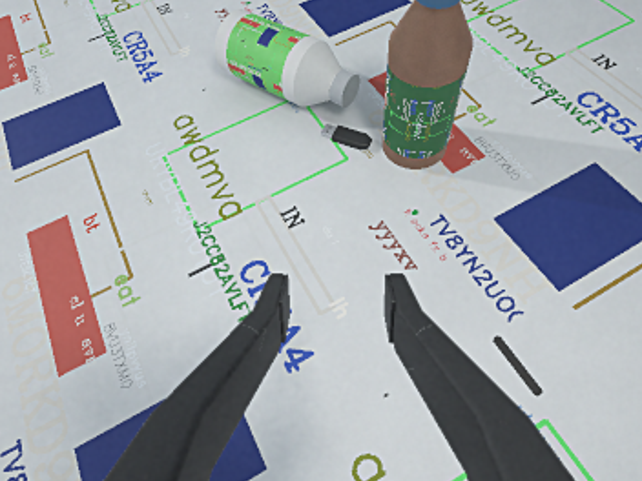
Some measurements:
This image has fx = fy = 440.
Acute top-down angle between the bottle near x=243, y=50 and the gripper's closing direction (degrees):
34 deg
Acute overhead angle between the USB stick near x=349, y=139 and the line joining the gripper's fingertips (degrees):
25 deg
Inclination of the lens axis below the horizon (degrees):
61 deg
